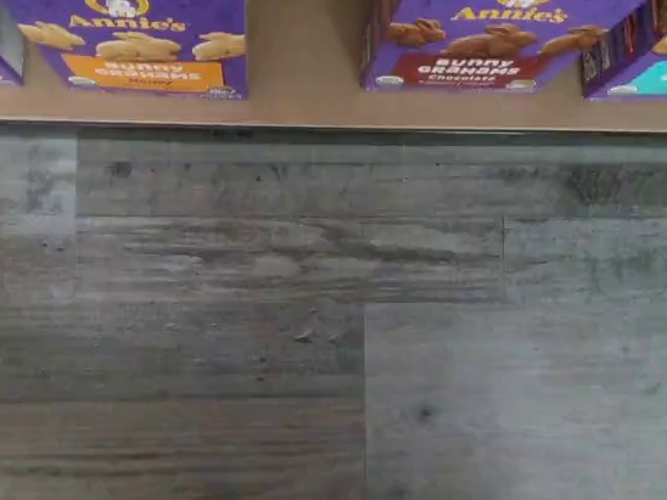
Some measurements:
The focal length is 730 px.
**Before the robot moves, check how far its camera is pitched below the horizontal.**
81°.

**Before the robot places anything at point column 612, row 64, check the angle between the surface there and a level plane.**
89°.

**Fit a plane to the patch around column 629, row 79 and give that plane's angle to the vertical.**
2°.

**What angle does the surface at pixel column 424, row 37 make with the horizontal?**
90°.

